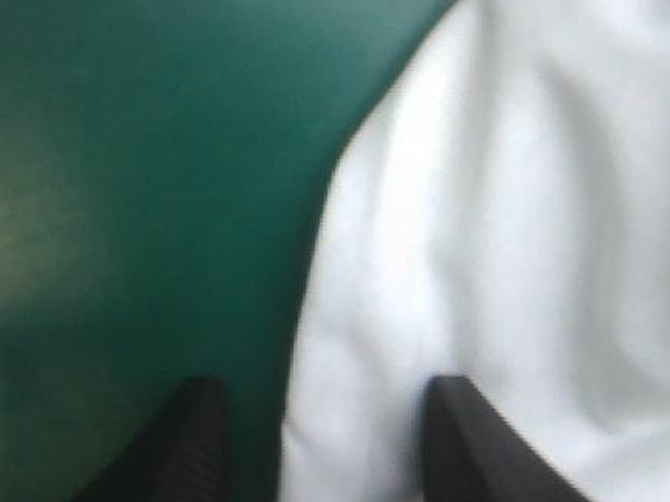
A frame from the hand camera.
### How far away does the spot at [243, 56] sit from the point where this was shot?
roughly 10.4 cm

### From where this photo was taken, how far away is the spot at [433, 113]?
roughly 10.7 cm

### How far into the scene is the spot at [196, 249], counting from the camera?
roughly 11.1 cm

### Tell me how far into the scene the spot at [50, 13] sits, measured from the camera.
roughly 10.1 cm

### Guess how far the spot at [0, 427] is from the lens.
roughly 11.7 cm

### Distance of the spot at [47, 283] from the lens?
roughly 11.1 cm

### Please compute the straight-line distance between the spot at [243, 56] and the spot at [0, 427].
roughly 6.7 cm

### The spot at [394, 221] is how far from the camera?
roughly 10.9 cm

